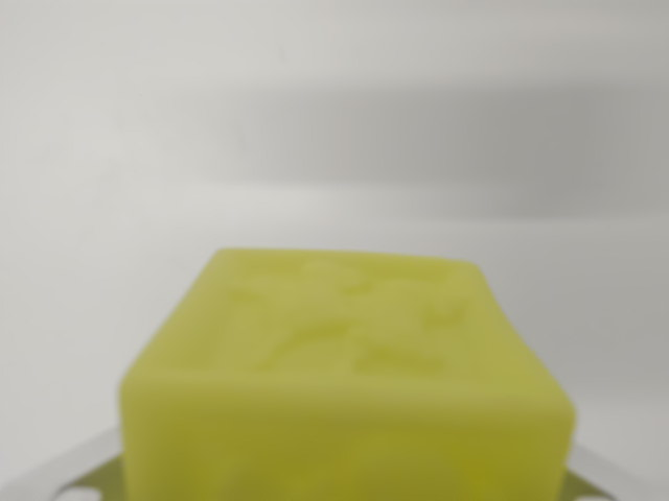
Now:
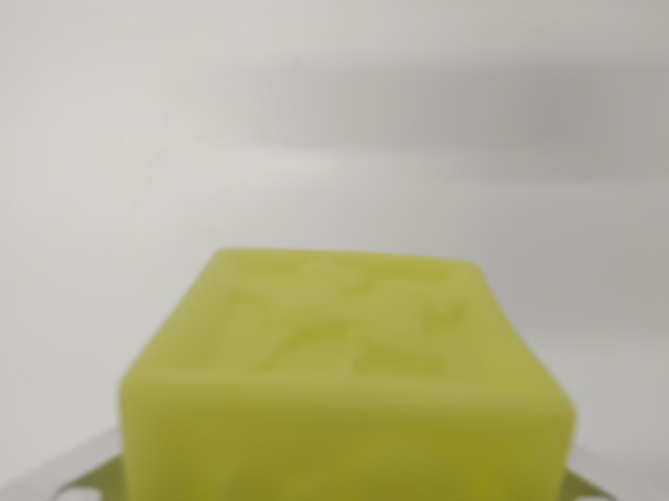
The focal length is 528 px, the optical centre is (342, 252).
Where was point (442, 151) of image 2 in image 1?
[466, 165]
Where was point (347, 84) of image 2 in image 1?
[347, 81]
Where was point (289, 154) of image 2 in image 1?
[274, 169]
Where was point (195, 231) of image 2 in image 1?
[161, 262]
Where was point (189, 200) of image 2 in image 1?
[152, 226]
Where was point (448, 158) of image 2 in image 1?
[473, 173]
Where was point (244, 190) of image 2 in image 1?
[219, 213]
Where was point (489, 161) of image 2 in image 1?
[524, 177]
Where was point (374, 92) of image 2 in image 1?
[381, 91]
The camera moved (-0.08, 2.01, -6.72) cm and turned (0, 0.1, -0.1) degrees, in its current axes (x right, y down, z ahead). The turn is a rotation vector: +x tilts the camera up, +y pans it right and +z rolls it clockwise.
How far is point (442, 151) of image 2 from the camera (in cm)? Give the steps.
Same point in image 1: (466, 165)
Lens distortion: small
Without the rotation = (466, 165) rotated by (0, -0.1, 0.1) degrees = (465, 165)
Disparity in x = 465 - 442 = 23 px
Pixels from centre = 465 - 342 = 123 px
Depth = (focal length * move right - pixels from centre * move ahead) / disparity = (528 * (-0.08) - 123 * (-6.72)) / 23 = (-42.24 - (-826.56)) / 23 = 784.32 / 23 = 34.1 cm
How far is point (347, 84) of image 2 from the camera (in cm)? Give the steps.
Same point in image 1: (347, 81)
Lens distortion: small
Without the rotation = (347, 81) rotated by (0, -0.1, 0.1) degrees = (346, 81)
Disparity in y = 81 - 84 = -3 px, too small to triangulate
Depth by eye ~ 33.0 cm
